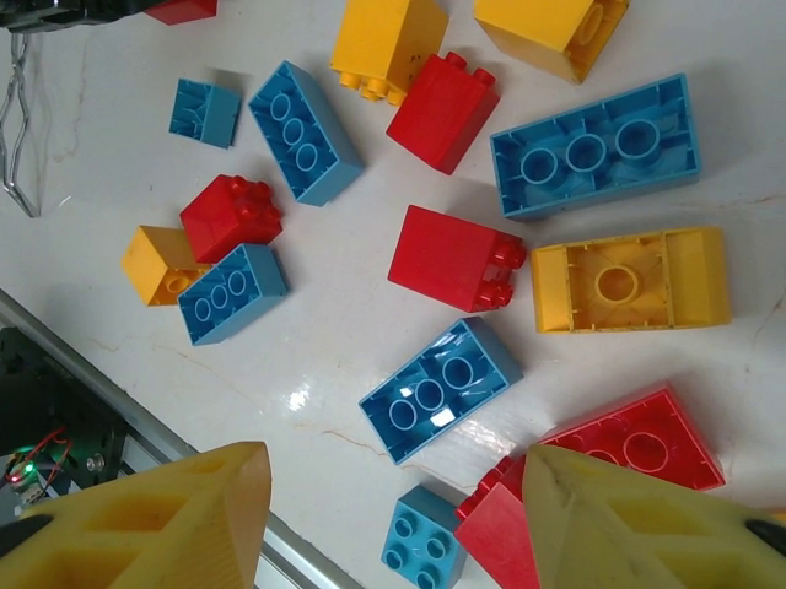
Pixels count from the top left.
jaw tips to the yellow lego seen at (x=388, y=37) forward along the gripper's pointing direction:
15.0 centimetres
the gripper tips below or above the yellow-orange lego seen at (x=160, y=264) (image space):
below
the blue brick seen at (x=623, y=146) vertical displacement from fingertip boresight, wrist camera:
4.4 centimetres up
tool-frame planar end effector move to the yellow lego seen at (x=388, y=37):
0.4 centimetres left and 7.8 centimetres up
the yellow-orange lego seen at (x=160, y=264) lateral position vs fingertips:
13.5 centimetres left
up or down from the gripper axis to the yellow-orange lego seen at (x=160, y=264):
down
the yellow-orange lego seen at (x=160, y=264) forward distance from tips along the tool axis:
18.3 centimetres
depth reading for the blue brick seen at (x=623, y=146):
16.1 centimetres
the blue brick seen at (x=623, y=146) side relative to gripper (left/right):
right
